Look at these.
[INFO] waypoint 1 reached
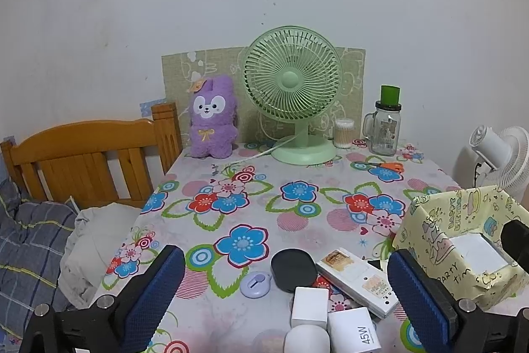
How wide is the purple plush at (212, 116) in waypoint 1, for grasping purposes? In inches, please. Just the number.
4.7

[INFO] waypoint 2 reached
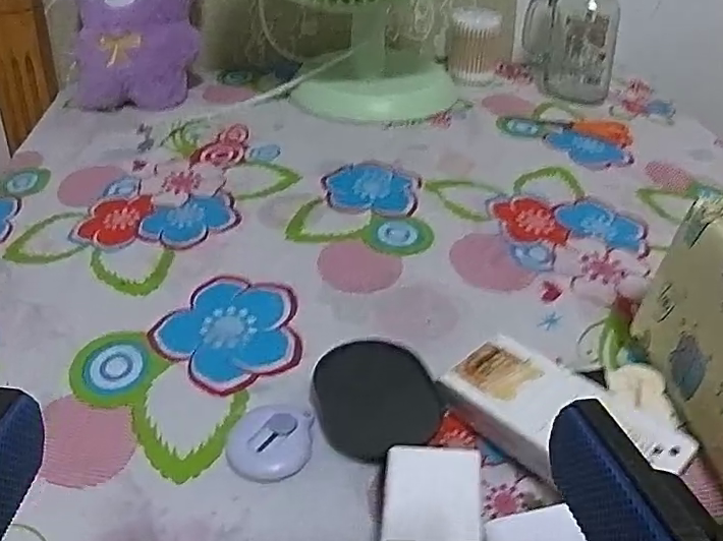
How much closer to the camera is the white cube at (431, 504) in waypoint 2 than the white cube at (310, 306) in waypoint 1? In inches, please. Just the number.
1.5

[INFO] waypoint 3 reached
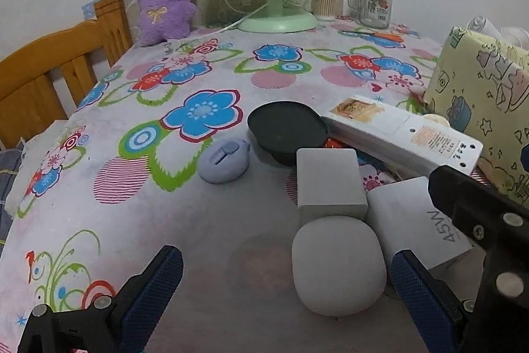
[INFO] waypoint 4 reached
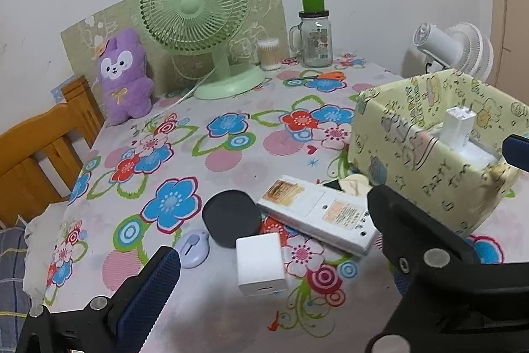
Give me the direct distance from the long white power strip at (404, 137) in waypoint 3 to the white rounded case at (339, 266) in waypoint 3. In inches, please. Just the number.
3.9

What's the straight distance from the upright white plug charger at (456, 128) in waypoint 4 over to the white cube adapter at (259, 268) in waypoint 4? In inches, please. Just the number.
10.5

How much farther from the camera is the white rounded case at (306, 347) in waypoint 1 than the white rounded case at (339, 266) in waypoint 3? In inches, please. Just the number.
4.1

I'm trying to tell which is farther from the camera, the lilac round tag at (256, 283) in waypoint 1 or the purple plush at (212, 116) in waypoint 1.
purple plush

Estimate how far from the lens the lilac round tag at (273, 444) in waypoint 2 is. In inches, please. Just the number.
10.5

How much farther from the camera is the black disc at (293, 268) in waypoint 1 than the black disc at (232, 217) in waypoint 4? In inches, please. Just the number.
2.7

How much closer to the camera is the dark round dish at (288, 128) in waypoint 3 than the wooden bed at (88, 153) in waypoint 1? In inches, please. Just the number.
19.9

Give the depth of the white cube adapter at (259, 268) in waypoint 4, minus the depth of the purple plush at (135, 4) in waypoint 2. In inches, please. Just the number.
-15.0

